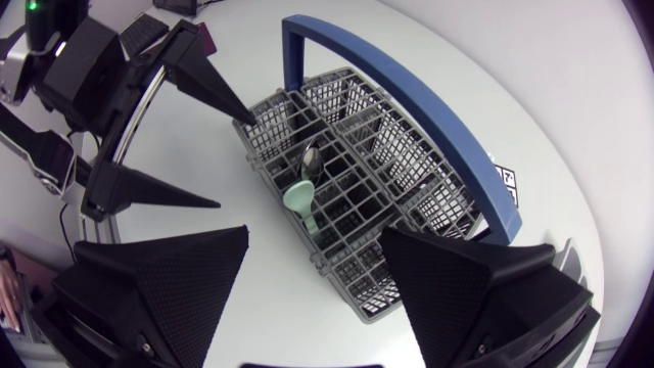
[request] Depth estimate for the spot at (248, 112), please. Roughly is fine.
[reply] approximately 7in
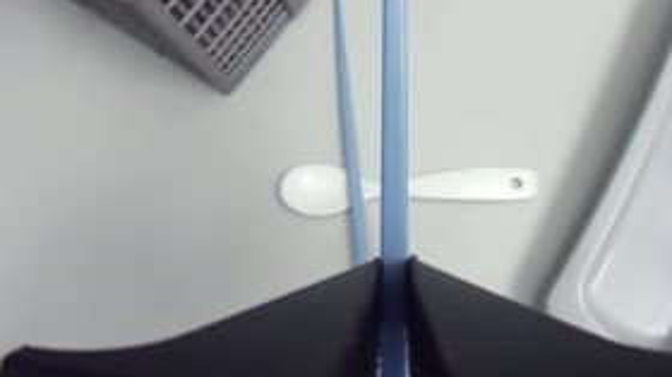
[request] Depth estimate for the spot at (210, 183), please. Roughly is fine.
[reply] approximately 12in
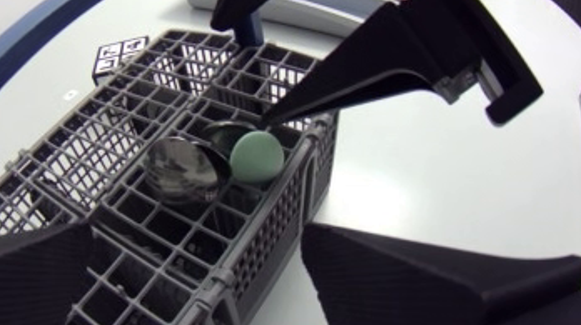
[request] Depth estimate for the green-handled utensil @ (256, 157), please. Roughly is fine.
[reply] approximately 6in
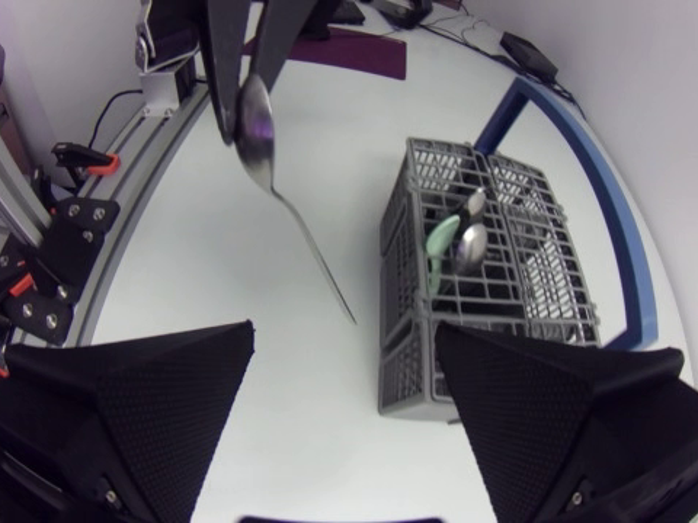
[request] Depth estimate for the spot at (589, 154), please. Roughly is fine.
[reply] approximately 5in
